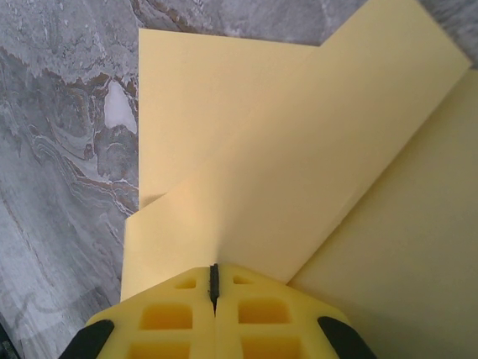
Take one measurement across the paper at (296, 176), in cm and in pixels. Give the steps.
True size ≈ 3.1 cm
Edges: (244, 122), (340, 221)
Apparent size = √((340 - 244)² + (221 - 122)²) = 138 px
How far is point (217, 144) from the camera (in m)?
0.088
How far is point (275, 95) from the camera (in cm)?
7.2
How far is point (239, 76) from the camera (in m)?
0.078
